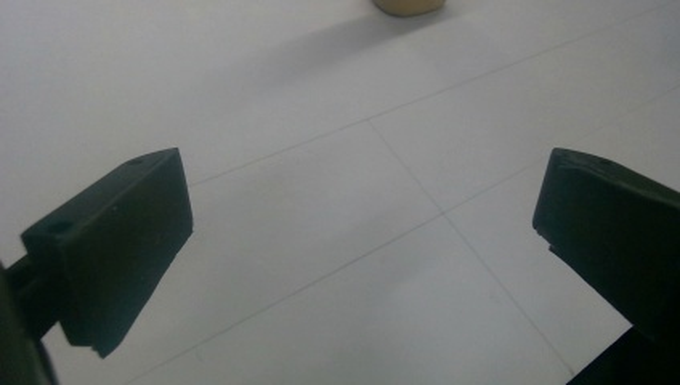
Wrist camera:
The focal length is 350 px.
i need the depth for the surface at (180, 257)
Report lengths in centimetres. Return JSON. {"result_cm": 19.6}
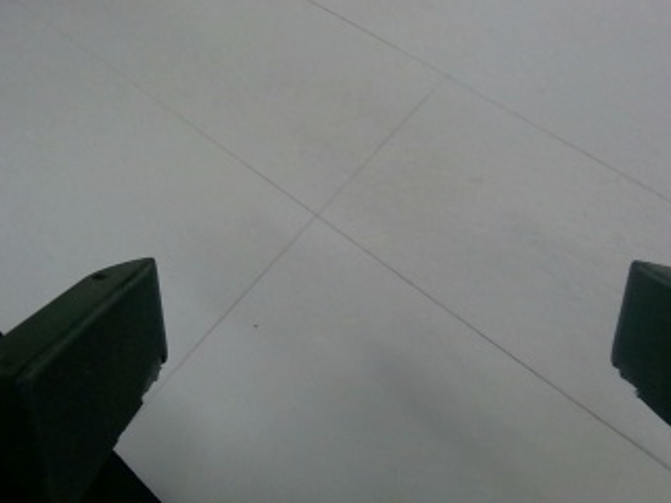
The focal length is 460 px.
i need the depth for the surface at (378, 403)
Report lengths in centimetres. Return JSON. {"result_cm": 15.5}
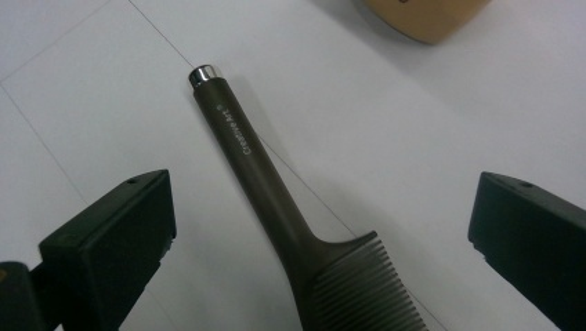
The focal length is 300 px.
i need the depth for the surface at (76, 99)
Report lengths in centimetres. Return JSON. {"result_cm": 17.5}
